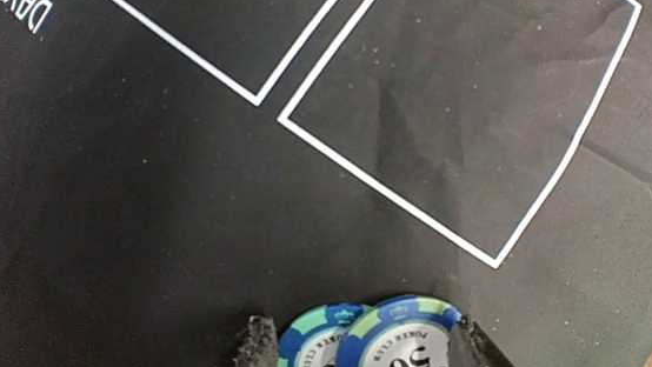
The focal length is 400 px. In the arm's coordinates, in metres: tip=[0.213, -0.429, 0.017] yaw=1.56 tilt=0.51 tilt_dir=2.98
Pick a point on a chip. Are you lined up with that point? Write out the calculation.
Chip: pixel (391, 364)
Where the gripper would land: (362, 338)
Offset right in the picture ≈ 0.007 m
Offset up in the picture ≈ -0.008 m
Picture right, in the arm's axes = (cos(yaw), sin(yaw)) = (cos(1.56), sin(1.56)) = (0.011, 1.000)
Picture up, in the arm's axes = (-sin(yaw), cos(yaw)) = (-1.000, 0.011)
Move = offset right · picture right + offset up · picture up = 0.007 · (0.011, 1.000) + (-0.008) · (-1.000, 0.011) = (0.008, 0.007) m
Goal = tip + move = (0.213, -0.429) + (0.008, 0.007) = (0.221, -0.422) m
Distance to move = √(0.008² + 0.007²) = 0.011 m
Lined up (within 0.02 m)? 0.011 < 0.02, so yes
